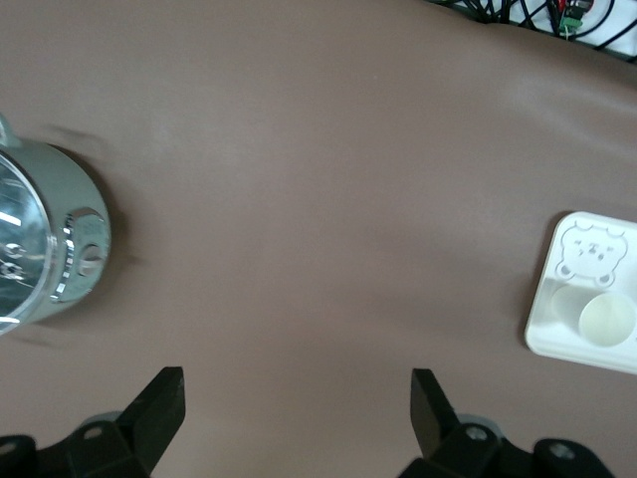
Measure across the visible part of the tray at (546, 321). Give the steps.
Actual span ≈ 22.5 cm
Edge pixels: (578, 363), (608, 217)
Span in the image = sqrt((608 - 578)^2 + (363 - 217)^2) = 149 px
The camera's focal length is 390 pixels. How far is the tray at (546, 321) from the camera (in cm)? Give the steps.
Depth = focal length * actual span / span in the image = 390 * 22.5 / 149 = 58.9 cm
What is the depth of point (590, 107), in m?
0.55
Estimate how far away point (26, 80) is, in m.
0.53
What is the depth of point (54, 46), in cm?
52.6
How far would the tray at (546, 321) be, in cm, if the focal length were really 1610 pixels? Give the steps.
Depth = focal length * actual span / span in the image = 1610 * 22.5 / 149 = 243.1 cm
